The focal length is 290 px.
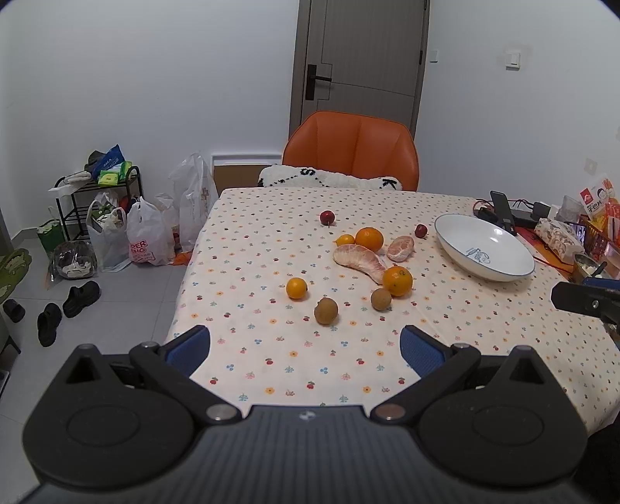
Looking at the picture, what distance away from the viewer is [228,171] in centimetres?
170.7

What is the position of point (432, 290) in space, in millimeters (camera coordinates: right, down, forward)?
(177, 43, 378)

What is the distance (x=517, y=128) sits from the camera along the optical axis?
0.952 m

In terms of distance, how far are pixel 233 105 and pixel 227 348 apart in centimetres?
170.4

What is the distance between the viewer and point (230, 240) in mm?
446

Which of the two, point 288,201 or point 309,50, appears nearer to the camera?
point 288,201

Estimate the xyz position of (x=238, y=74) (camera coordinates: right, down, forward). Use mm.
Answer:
(-411, -1121, 1461)

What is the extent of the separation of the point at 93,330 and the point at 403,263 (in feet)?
4.648

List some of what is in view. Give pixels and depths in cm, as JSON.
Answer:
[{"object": "orange chair", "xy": [351, 149], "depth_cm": 99.3}, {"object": "empty white bowl", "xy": [484, 248], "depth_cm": 48.3}, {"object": "dotted tablecloth", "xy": [271, 372], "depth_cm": 25.6}]

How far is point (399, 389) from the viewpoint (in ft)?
0.806

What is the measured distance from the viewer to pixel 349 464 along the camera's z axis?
0.143ft

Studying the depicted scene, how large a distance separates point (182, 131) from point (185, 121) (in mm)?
70

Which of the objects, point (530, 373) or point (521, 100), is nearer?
point (530, 373)

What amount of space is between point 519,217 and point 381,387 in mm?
679

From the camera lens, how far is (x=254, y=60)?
142.6 cm

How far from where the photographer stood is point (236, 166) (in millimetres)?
1703

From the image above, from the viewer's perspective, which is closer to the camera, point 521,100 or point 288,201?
point 288,201

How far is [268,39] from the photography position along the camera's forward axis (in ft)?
4.464
